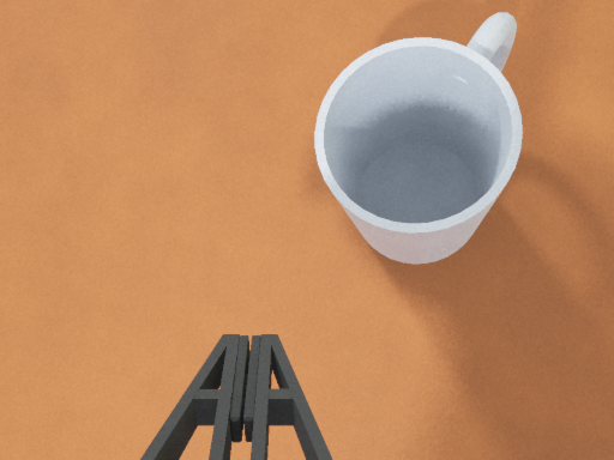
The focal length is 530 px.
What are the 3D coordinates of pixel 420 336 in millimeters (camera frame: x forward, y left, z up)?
(265, -56, -53)

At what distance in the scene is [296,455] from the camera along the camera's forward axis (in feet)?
0.878

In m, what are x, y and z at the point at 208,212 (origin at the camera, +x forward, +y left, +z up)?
(0.298, 0.056, 0.010)

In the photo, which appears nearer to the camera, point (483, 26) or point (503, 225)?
point (483, 26)

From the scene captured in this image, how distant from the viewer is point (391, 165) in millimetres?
277

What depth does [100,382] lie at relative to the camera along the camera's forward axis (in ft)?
0.969

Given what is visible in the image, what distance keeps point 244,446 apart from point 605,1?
0.964 ft

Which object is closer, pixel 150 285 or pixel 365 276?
pixel 365 276

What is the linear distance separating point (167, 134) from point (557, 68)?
215 millimetres

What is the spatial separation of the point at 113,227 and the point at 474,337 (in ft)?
0.681

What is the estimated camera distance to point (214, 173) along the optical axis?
301 millimetres

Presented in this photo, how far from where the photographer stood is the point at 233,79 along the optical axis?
0.308 meters

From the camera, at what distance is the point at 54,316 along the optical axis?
307 mm

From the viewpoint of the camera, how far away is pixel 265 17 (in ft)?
1.016

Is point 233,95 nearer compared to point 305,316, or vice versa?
point 305,316

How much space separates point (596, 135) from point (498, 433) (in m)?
0.152

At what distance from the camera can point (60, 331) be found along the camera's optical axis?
0.305 meters
